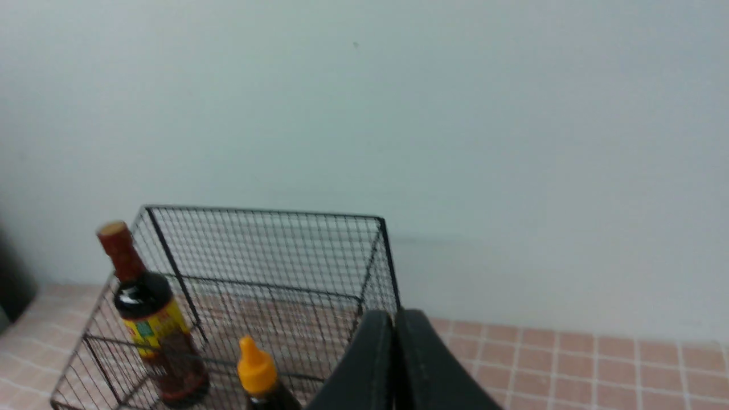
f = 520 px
Comparing how far pixel <22, 209> and the rack located at <262, 213> are from the camera, the farther is pixel <22, 209>.
Relative to the camera, pixel <363, 233> sits at a depth of 73.0 centimetres.
Pixel <262, 262> and the rack located at <262, 213> sit about 9.1 centimetres from each other.
Pixel <609, 91> and pixel <363, 233> sit about 35.8 centimetres from each other.
